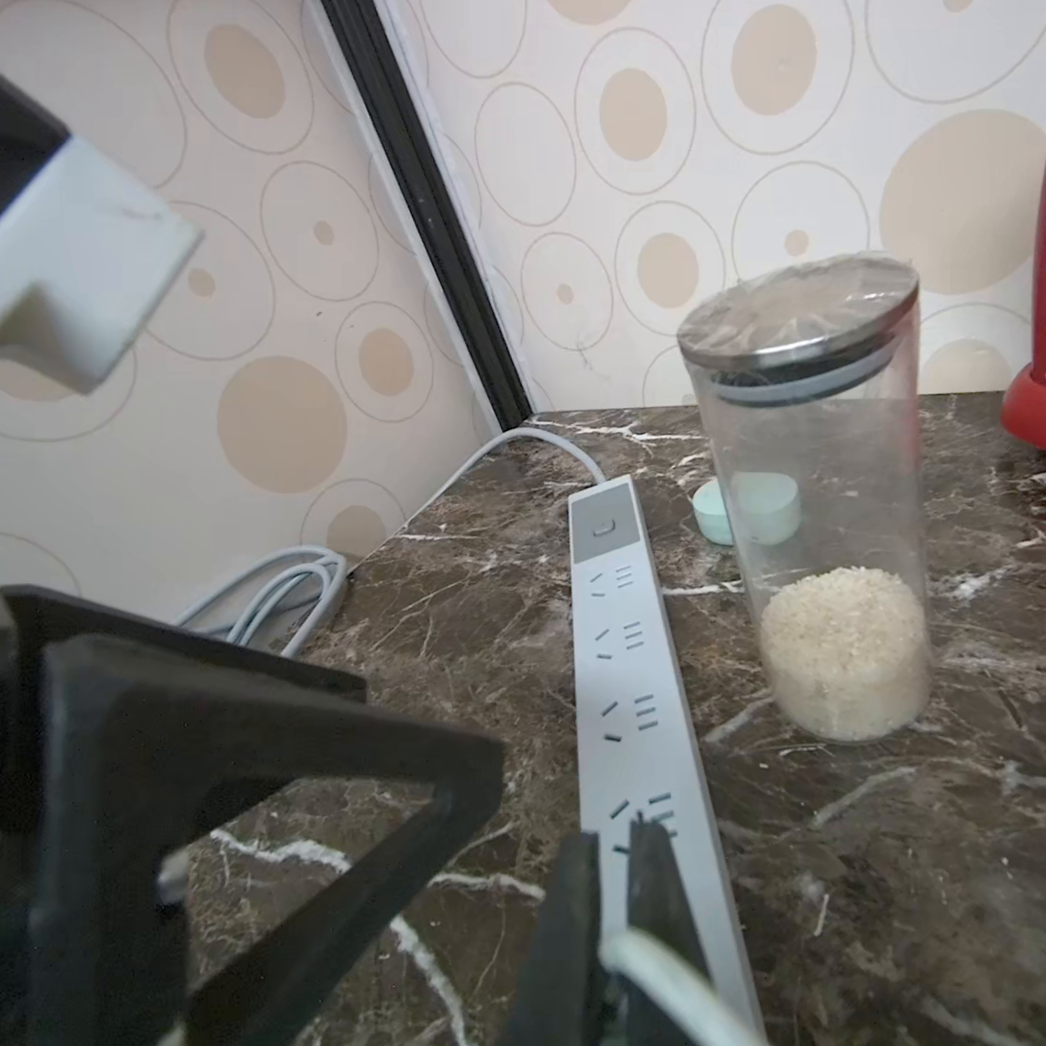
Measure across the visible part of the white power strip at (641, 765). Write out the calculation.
Actual size: about 4.4 cm
Opposite edges: (579, 780), (698, 752)
Apparent size = sqrt((698 - 579)^2 + (780 - 752)^2) = 122 px
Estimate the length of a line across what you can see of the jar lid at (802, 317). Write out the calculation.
Actual size: about 6.4 cm
Opposite edges: (678, 343), (917, 294)
Apparent size = sqrt((917 - 678)^2 + (343 - 294)^2) = 244 px
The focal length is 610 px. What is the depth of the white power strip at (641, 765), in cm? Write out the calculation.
Distance from the camera = focal length * actual size / apparent size = 610 * 4.4 / 122 = 22.0 cm
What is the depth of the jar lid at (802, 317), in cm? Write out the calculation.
Distance from the camera = focal length * actual size / apparent size = 610 * 6.4 / 244 = 16.0 cm
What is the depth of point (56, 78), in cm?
37.9
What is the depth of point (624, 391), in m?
0.62
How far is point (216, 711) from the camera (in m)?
0.08
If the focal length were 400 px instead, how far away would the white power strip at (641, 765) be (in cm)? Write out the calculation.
Distance from the camera = focal length * actual size / apparent size = 400 * 4.4 / 122 = 14.4 cm
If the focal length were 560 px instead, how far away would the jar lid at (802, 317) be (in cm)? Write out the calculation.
Distance from the camera = focal length * actual size / apparent size = 560 * 6.4 / 244 = 14.7 cm
